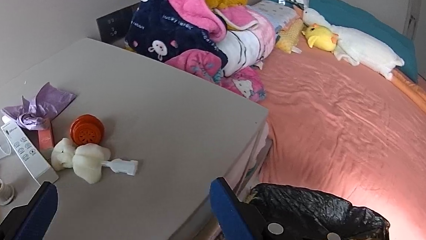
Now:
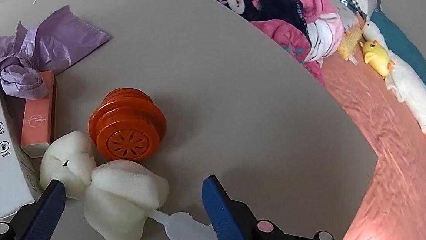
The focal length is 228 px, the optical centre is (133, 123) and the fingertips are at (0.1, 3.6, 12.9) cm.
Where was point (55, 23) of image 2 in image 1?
[44, 94]
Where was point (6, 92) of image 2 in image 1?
[29, 128]
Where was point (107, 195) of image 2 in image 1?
[81, 157]
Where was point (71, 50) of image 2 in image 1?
[56, 106]
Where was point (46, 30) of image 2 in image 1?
[40, 98]
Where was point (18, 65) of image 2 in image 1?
[31, 117]
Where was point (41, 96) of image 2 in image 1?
[46, 127]
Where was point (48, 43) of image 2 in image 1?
[43, 105]
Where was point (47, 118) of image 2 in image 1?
[51, 137]
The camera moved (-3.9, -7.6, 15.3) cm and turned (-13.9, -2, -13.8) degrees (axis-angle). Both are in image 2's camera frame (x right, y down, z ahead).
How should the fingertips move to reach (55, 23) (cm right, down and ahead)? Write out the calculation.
In image 1: (44, 94)
Lens distortion: too large to triangulate
Depth by eye ≈ 19.7 cm
Right of the camera ≈ -7.6 cm
Down from the camera ≈ -9.7 cm
Offset = (right, down, depth) - fingertips = (-7.6, -9.7, 19.7) - (0.1, 3.6, 12.9) = (-7.7, -13.3, 6.8) cm
Between the fingers? no
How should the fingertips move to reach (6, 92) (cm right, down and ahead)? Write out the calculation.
In image 1: (29, 128)
Lens distortion: significant, but it mostly cancels in the depth
With the camera's turn undone = (29, 128) rotated by (13.9, 2, 13.8) degrees = (43, 48)
Parallax in y = 48 - 92 = -44 px
Pixels from centre = 48 - 123 = -75 px
Depth = (focal length × move down - pixels from centre × move ahead) / parallax = (228 × (-7.6) - (-75) × 15.3) / (-44) = (-1732.8 - (-1147.5)) / (-44) = -585.3 / (-44) = 13.3 cm
Right of the camera ≈ -8.4 cm
Down from the camera ≈ -2.1 cm
Offset = (right, down, depth) - fingertips = (-8.4, -2.1, 13.3) - (0.1, 3.6, 12.9) = (-8.5, -5.7, 0.4) cm
Between the fingers? no
